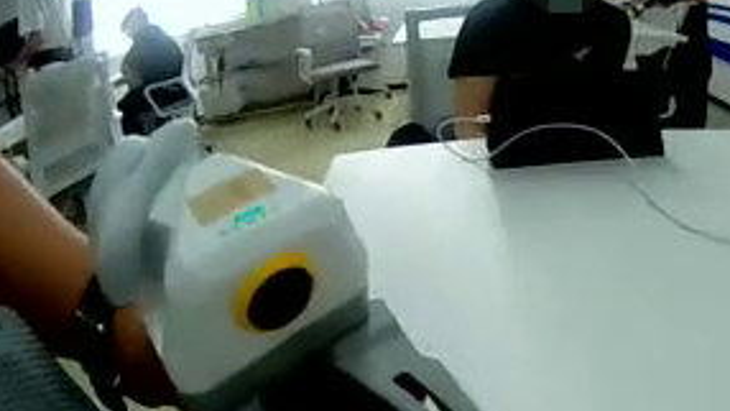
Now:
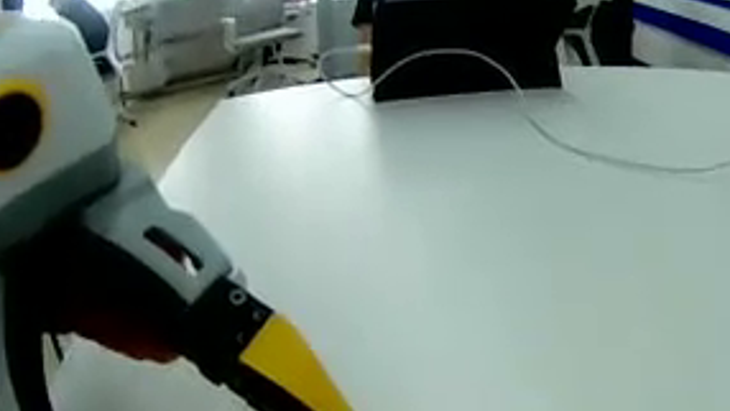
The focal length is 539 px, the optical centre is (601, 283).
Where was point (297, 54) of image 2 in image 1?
[371, 85]
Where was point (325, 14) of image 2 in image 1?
[416, 57]
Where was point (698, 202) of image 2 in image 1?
out of view
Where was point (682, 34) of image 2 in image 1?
out of view
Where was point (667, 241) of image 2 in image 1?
out of view
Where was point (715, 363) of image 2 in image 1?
out of view
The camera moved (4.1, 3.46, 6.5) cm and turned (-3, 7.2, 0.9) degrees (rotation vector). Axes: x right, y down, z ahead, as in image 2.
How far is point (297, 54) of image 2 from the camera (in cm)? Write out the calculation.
Same point in image 1: (371, 85)
Lens distortion: too large to triangulate
Depth ≈ 334.6 cm
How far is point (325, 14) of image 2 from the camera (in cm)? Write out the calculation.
Same point in image 1: (416, 57)
Lens distortion: too large to triangulate
Depth ≈ 113.2 cm
